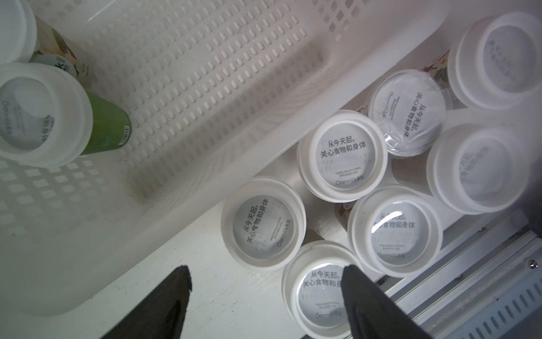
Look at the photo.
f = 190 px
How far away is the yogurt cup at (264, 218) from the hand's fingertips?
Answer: 2.6 inches.
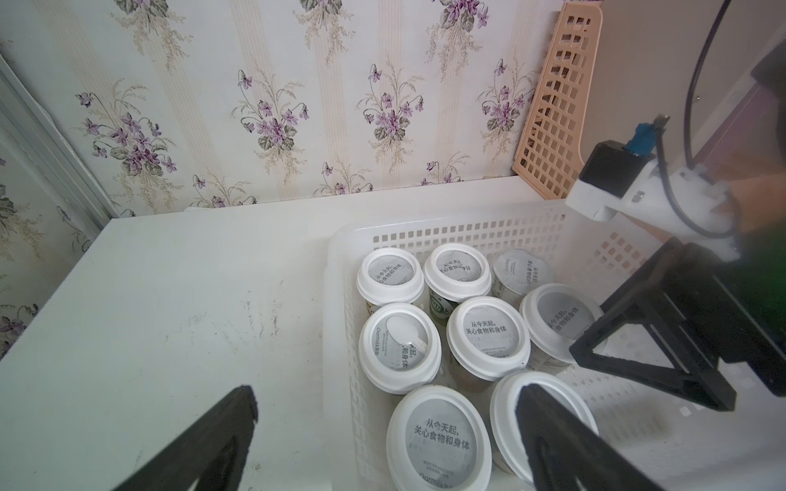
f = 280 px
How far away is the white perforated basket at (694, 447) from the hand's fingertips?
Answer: 13.5 inches.
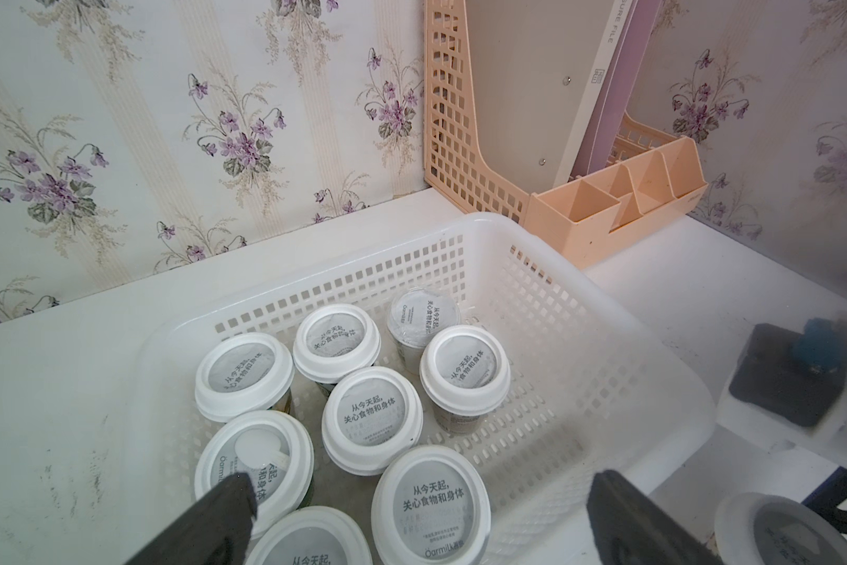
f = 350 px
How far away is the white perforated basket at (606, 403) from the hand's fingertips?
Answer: 10.6 inches.
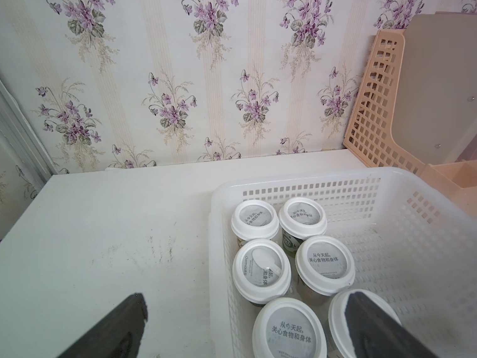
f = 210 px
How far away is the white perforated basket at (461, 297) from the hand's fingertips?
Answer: 14.1 inches.
